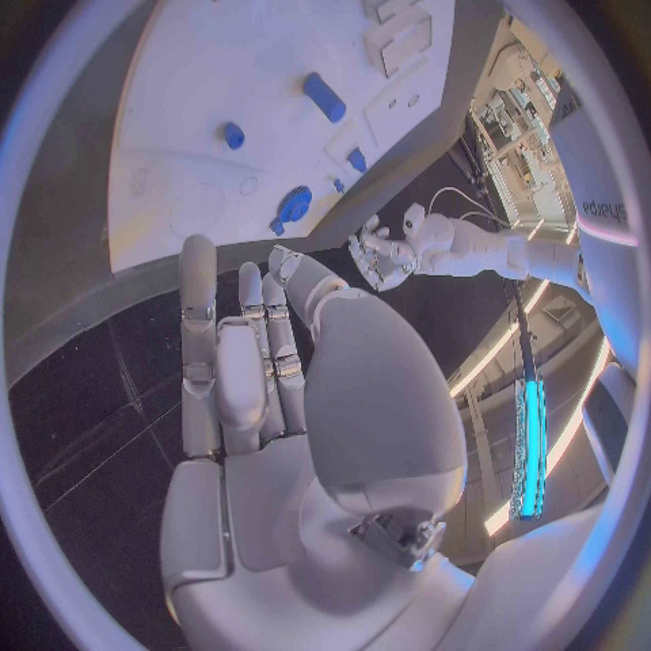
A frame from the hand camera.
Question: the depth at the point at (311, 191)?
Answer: The depth is 27.7 centimeters.

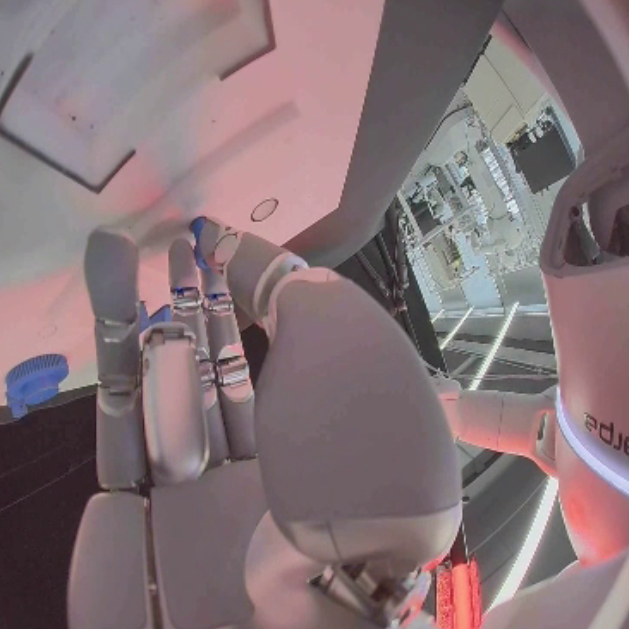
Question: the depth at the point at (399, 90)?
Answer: The depth is 13.4 centimeters.

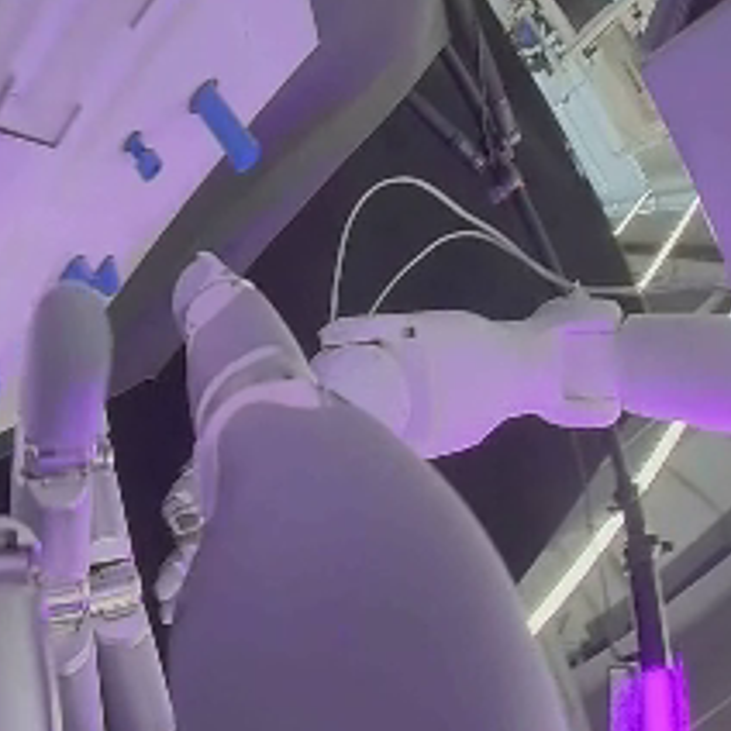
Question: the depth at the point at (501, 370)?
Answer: The depth is 44.1 centimeters.

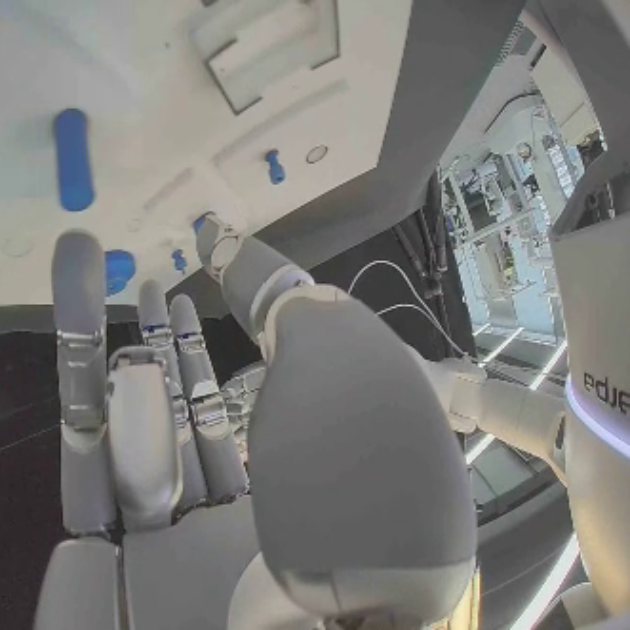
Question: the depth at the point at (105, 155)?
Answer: The depth is 11.2 centimeters.

